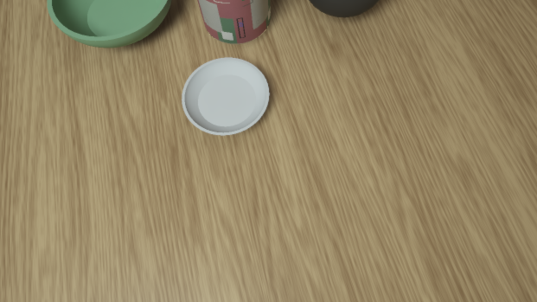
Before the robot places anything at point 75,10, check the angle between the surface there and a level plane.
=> 48°.
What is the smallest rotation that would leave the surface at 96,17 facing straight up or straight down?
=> 0°.
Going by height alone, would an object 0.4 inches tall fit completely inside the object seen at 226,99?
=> No.
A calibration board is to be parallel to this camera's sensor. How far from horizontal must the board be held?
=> 20°.
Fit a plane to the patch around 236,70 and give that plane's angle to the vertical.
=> 50°.
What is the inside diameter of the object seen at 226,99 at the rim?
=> 2.3 inches.
